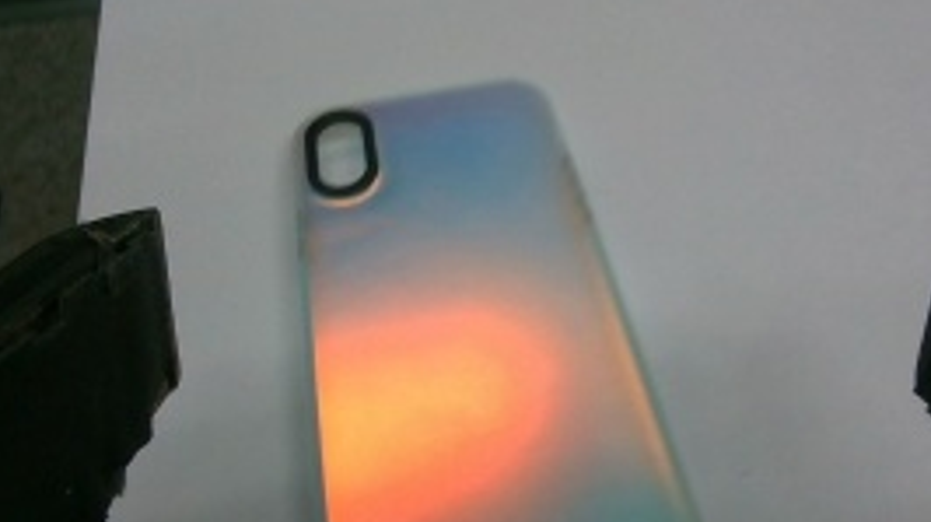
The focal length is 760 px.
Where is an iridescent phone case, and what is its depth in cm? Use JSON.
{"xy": [470, 373], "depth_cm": 17.9}
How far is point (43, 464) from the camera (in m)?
0.07
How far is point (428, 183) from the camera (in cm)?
21.3
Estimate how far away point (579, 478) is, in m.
0.16
